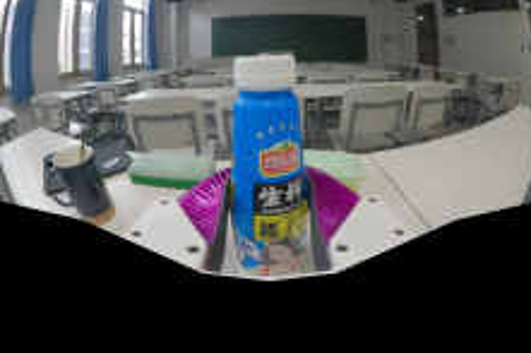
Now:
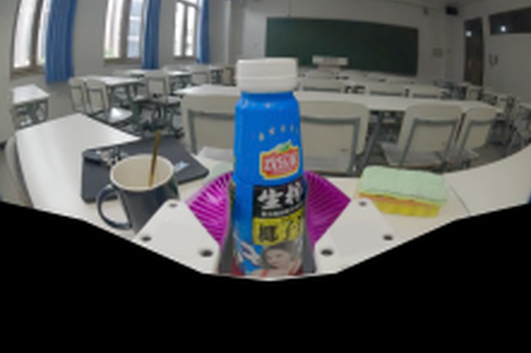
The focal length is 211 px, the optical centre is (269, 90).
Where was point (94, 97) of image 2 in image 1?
[53, 113]
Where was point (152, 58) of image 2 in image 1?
[102, 69]
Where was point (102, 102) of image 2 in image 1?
[59, 117]
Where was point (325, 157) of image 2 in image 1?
hidden
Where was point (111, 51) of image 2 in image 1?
[66, 66]
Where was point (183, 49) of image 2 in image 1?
[132, 57]
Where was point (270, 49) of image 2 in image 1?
[215, 49]
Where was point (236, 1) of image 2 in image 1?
[181, 4]
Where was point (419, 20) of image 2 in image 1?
[366, 8]
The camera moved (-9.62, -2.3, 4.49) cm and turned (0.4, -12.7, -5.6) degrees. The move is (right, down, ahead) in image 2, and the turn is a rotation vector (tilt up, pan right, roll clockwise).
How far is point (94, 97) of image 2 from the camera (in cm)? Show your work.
In image 1: (53, 113)
Lens distortion: too large to triangulate
Depth: about 150.9 cm
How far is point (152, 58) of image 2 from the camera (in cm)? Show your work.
In image 1: (102, 69)
Lens distortion: too large to triangulate
Depth: about 396.8 cm
